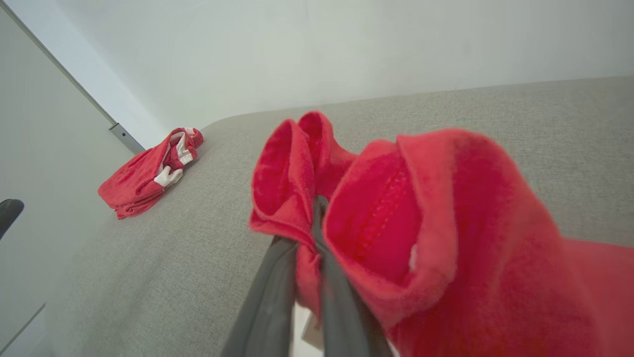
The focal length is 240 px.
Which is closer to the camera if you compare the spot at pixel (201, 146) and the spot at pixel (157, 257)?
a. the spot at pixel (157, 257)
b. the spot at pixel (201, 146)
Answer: a. the spot at pixel (157, 257)
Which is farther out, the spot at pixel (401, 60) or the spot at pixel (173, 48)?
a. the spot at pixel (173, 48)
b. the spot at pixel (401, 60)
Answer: a. the spot at pixel (173, 48)
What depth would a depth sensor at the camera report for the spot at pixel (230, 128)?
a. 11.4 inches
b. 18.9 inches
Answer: b. 18.9 inches
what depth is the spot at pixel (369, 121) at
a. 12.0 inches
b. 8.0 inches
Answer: a. 12.0 inches
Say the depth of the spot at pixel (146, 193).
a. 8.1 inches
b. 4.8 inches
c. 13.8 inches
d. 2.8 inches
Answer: c. 13.8 inches
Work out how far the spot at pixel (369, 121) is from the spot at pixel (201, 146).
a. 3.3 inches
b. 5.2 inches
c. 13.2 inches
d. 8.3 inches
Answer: c. 13.2 inches
